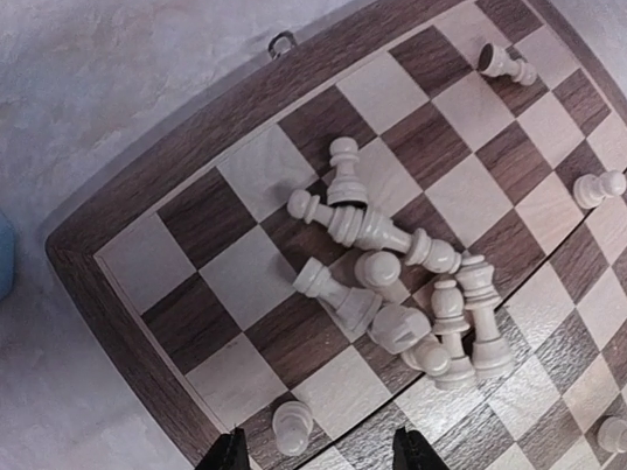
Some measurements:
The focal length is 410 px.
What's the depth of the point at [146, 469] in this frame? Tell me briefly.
6.7 in or so.
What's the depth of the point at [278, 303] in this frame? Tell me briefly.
6.2 in or so.
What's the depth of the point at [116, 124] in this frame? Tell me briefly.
7.4 in or so.
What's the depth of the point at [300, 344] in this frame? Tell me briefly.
6.2 in or so.
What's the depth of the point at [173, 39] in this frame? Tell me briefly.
7.7 in or so.
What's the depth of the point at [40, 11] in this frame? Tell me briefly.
7.6 in or so.
